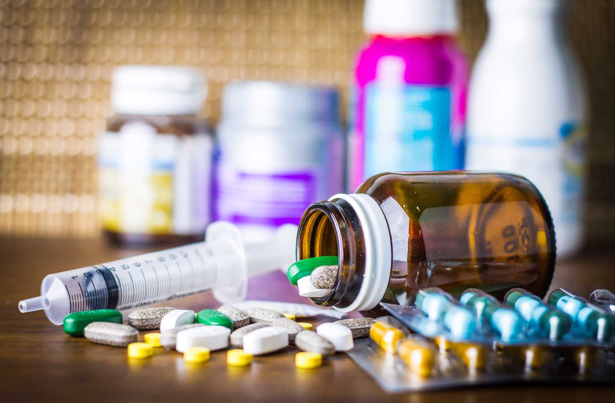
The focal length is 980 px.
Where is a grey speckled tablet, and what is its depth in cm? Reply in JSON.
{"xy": [110, 333], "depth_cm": 29.5}
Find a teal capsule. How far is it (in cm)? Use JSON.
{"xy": [539, 314], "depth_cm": 27.7}
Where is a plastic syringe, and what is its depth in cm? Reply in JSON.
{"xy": [167, 273], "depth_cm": 34.2}
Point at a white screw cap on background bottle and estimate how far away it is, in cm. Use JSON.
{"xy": [157, 91], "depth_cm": 44.0}
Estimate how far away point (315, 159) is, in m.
0.434
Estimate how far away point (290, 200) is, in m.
0.425
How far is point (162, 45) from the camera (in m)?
0.500
